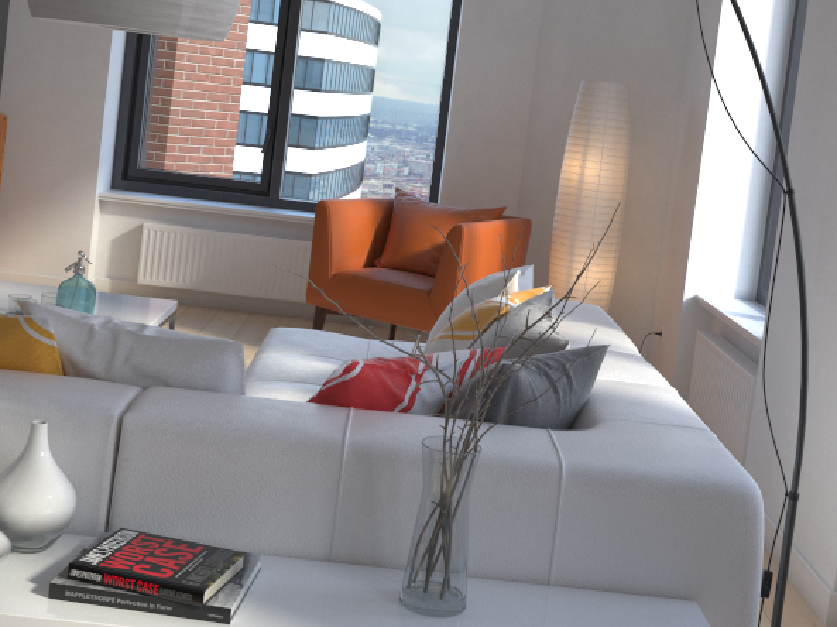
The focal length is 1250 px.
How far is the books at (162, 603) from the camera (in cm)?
213.9
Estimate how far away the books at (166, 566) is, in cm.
211.3
